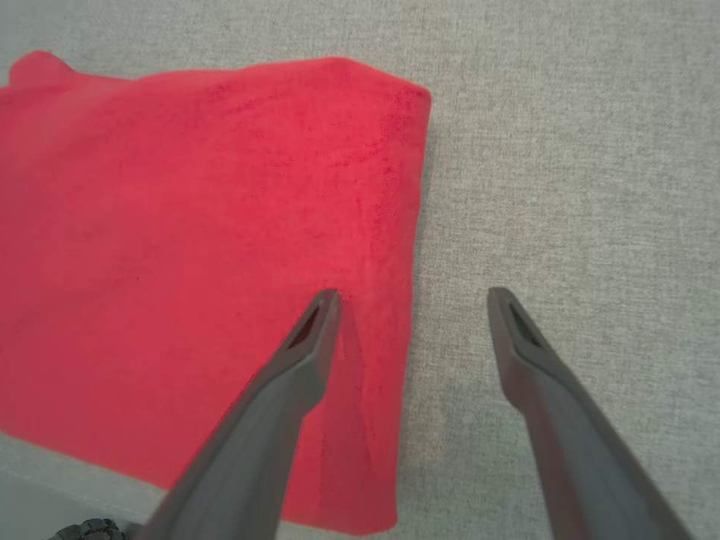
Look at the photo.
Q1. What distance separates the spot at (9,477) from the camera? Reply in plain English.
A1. The scene depth at the spot at (9,477) is 0.196 meters.

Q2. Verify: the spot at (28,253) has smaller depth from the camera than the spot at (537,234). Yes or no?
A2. no

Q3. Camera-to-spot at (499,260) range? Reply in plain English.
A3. From where the picture was taken, the spot at (499,260) is about 0.134 meters away.

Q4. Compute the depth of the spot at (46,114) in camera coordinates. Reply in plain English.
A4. The distance between the lens and the spot at (46,114) is 0.156 meters.

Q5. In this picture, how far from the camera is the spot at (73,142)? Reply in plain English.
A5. In camera coordinates, the spot at (73,142) has a depth of 0.151 meters.

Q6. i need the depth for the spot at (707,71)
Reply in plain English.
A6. From where the picture was taken, the spot at (707,71) is about 0.127 meters away.

